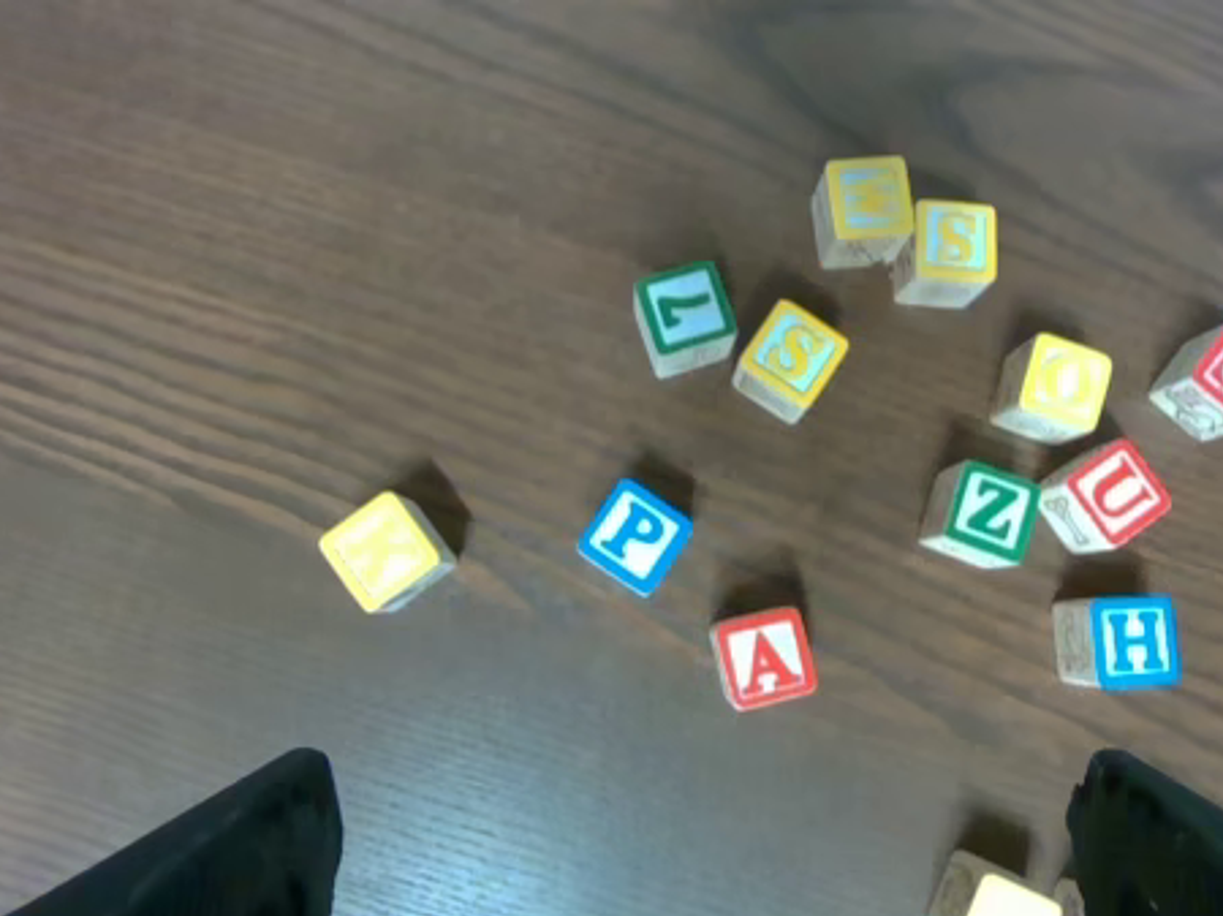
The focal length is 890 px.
Q: Width across the yellow cube at (x=792, y=357), please.
A. 3.0 centimetres
B. 6.5 centimetres
A: A
Q: In this picture, how far from the camera is the yellow cube at (x=792, y=357)?
A. 68.5 centimetres
B. 31.5 centimetres
C. 149.2 centimetres
D. 14.4 centimetres
A: B
Q: Need depth of the yellow-topped cube at (x=865, y=221) from the camera.
A. 70.3 centimetres
B. 32.3 centimetres
C. 14.9 centimetres
D. 152.9 centimetres
A: B
